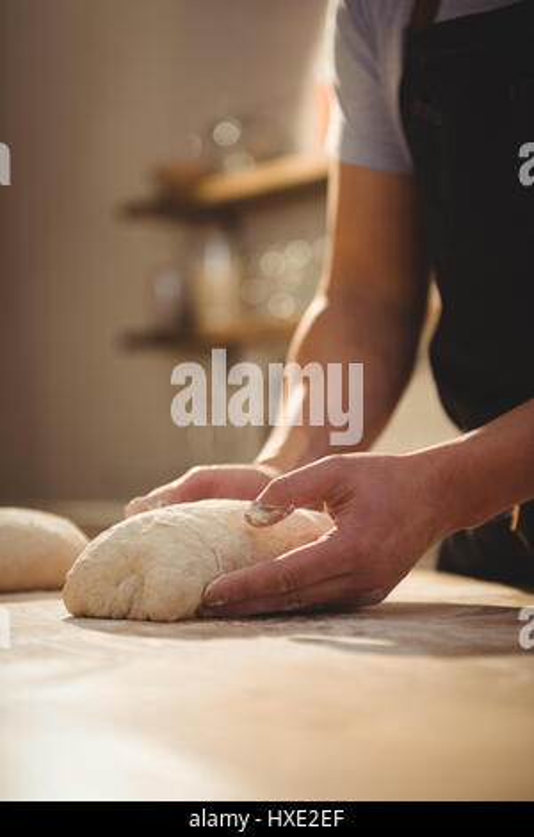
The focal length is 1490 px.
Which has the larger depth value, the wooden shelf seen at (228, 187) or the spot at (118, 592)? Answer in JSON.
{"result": "wooden shelf seen at (228, 187)"}
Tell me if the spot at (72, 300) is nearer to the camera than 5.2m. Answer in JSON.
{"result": true}
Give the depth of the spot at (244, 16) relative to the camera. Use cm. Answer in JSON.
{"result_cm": 314.2}
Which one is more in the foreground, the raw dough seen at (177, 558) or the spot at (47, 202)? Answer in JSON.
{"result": "raw dough seen at (177, 558)"}
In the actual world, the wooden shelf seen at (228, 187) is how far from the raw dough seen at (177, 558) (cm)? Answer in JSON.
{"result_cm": 190.7}
